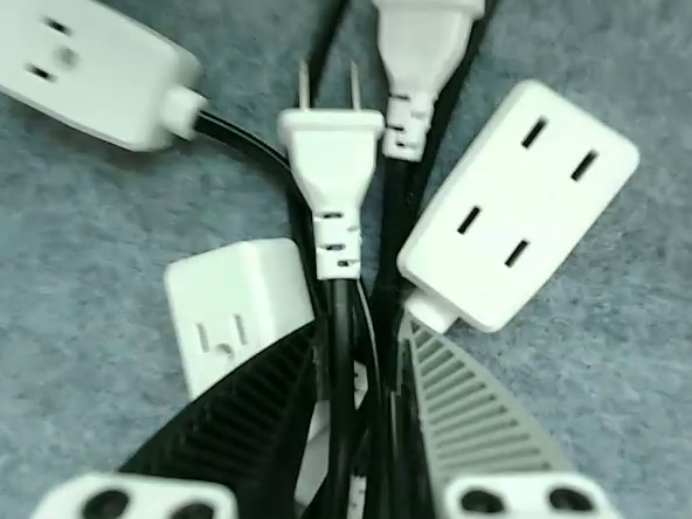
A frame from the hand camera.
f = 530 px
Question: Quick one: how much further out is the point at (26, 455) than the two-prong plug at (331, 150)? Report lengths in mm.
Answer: 41 mm

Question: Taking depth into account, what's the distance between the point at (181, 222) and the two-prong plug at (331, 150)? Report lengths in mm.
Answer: 47 mm

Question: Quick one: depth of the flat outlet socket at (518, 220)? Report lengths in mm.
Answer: 110 mm

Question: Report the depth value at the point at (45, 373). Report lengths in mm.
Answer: 152 mm

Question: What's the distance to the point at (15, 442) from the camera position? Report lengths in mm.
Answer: 158 mm

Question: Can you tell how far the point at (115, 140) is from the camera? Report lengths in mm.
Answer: 127 mm

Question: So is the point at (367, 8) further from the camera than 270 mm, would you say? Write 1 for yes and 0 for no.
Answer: 0

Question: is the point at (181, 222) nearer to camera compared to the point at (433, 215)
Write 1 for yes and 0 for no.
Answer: 0

